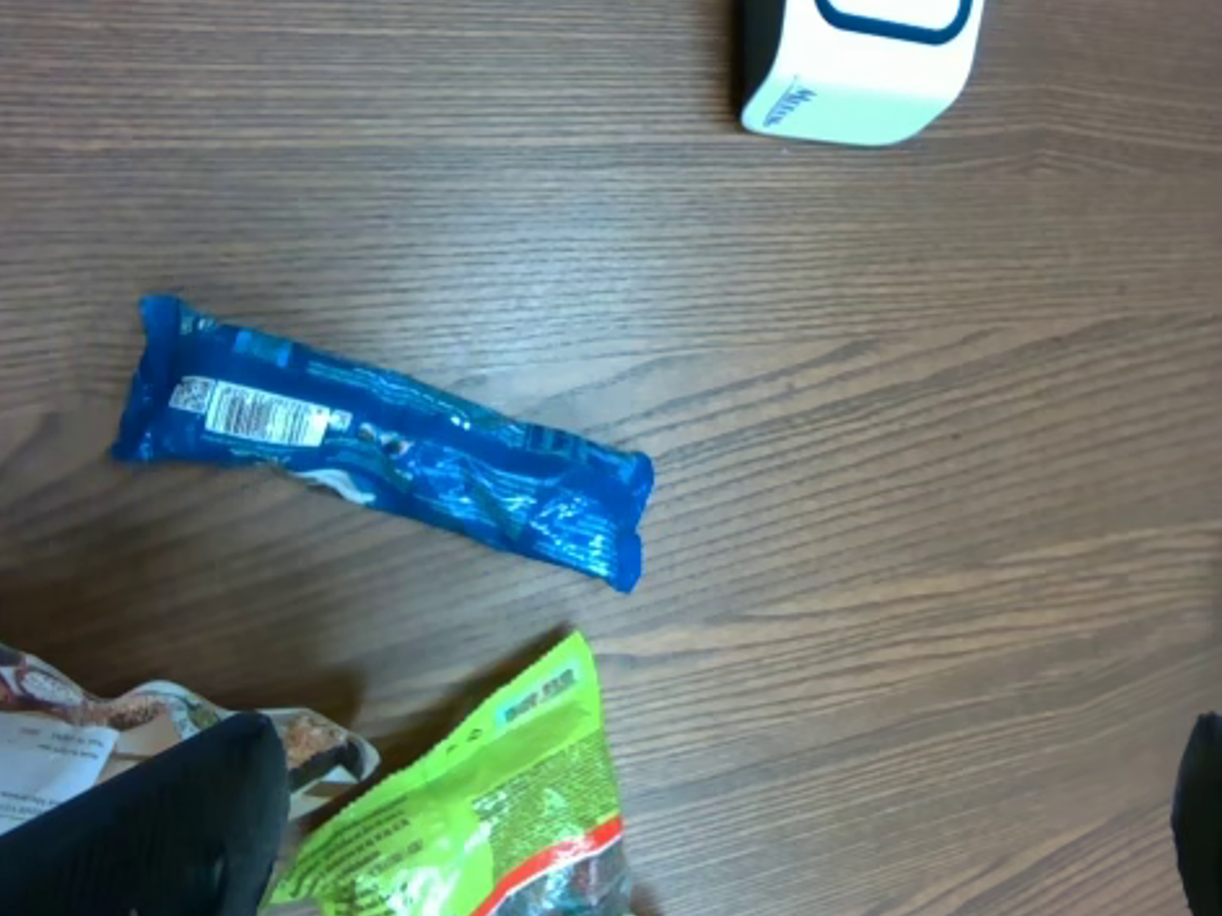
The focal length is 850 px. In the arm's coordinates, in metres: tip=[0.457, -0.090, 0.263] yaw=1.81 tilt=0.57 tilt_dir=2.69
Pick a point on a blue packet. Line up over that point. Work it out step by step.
Blue packet: pixel (242, 398)
Where the gripper would land: (470, 532)
Gap right in the image ≈ -0.077 m
Gap up in the image ≈ 0.049 m
Image right, in the arm's axes = (cos(yaw), sin(yaw)) = (cos(1.81), sin(1.81)) = (-0.237, 0.972)
Image up, in the arm's axes = (-sin(yaw), cos(yaw)) = (-0.972, -0.237)
Move = gap right × image right + gap up × image up = -0.077 × (-0.237, 0.972) + 0.049 × (-0.972, -0.237) = (-0.029, -0.086) m
Goal = tip + move = (0.457, -0.090) + (-0.029, -0.086) = (0.428, -0.176) m
Distance to move = √((-0.029)² + (-0.086)²) = 0.091 m
Lined up before the move (within 0.02 m)? 0.091 ≥ 0.02, so no
